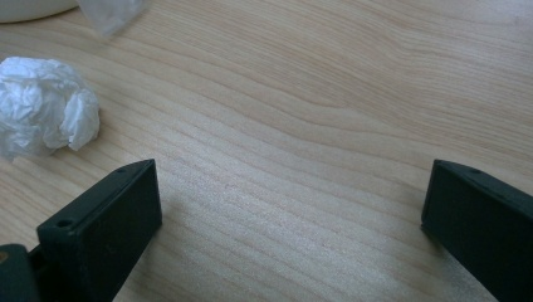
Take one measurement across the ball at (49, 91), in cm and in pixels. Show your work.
Physical span ≈ 3.2 cm
Edges: (49, 59), (49, 152)
Span in pixels = 152 - 59 = 93 px
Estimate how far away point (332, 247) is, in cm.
9.0
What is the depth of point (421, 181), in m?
0.099
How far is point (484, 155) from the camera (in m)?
0.104
